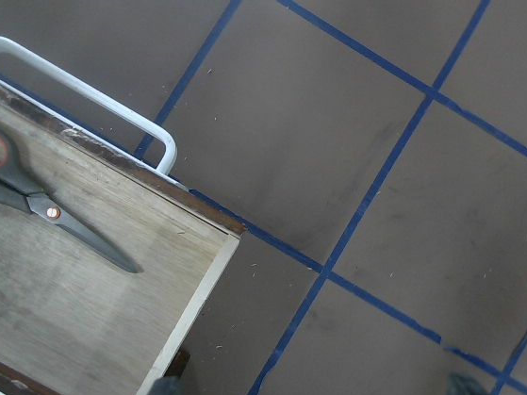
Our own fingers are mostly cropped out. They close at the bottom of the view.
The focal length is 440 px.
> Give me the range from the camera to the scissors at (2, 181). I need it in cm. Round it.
Approx. 35 cm
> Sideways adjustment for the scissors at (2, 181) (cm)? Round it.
Left 23 cm
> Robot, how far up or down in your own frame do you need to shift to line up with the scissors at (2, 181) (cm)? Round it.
Up 7 cm
